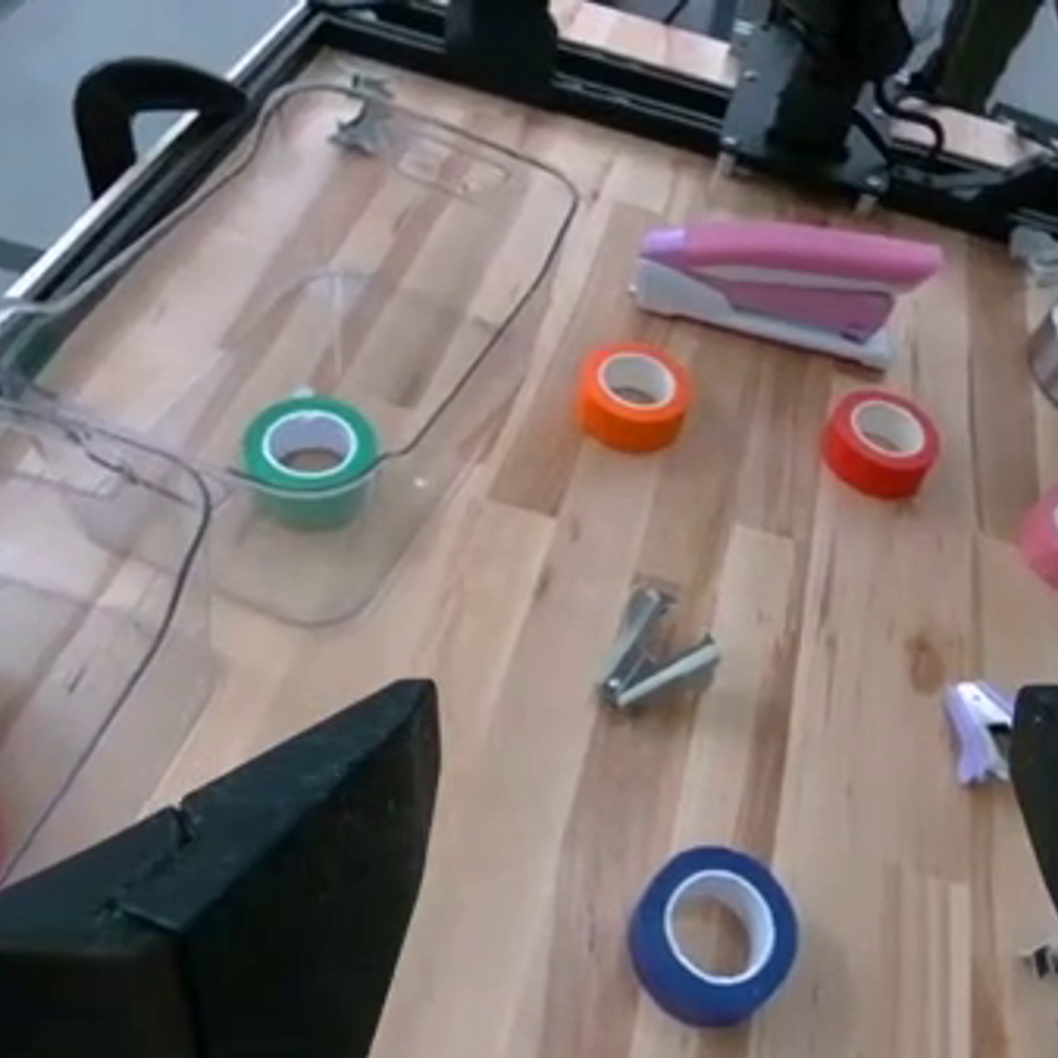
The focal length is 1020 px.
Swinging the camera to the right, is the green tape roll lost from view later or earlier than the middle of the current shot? Earlier.
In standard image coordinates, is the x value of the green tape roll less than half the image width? Yes.
